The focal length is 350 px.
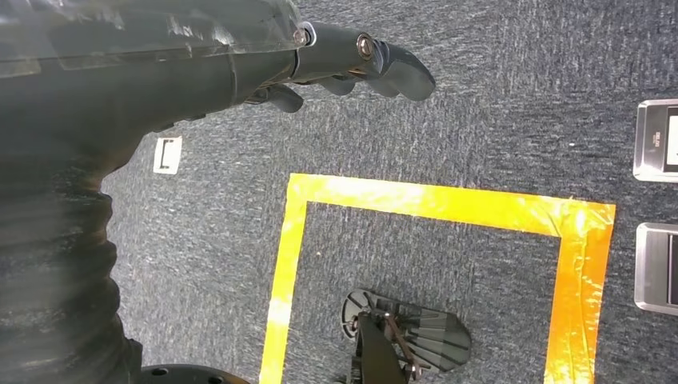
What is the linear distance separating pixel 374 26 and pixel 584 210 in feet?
1.825

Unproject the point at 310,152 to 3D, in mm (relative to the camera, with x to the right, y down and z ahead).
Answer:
(-72, -100, 816)

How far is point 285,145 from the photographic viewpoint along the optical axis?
86.1 centimetres

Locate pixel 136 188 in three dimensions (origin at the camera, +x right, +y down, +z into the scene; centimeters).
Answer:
(-70.7, -2.2, 118.1)

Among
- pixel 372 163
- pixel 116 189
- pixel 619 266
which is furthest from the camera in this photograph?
pixel 116 189

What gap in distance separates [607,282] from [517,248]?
5.09 inches

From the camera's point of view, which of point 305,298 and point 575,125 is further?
point 305,298

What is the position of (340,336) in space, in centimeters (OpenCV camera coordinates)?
(-0.2, 30.0, 72.8)

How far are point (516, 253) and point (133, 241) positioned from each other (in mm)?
1152

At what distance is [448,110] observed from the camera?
26.22 inches

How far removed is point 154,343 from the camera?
41.45 inches

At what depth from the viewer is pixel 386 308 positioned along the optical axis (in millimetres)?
665

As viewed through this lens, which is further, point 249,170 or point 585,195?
point 249,170

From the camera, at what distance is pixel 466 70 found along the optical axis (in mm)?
660

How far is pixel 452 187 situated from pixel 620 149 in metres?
0.259

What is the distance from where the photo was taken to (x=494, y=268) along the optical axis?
593 mm

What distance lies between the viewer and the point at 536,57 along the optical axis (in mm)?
602

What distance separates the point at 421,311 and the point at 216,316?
0.576 m

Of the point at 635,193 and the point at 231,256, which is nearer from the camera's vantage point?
the point at 635,193

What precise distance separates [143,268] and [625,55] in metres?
1.316

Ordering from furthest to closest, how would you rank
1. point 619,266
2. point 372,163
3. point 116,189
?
point 116,189 → point 372,163 → point 619,266

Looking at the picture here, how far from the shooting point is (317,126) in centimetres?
81.5

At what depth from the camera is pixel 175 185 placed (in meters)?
1.075
